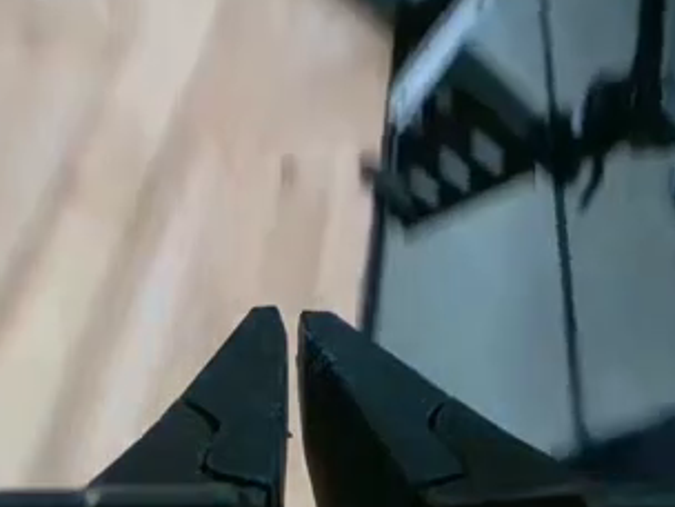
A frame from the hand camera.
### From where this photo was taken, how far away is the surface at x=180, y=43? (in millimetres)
494 mm

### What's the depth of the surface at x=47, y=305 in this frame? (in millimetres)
348 mm

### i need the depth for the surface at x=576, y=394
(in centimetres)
261.3 cm

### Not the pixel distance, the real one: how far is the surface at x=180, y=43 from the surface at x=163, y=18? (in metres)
0.022 m

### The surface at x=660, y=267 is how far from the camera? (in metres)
3.615 m

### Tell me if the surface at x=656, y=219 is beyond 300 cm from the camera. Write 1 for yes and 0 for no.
1

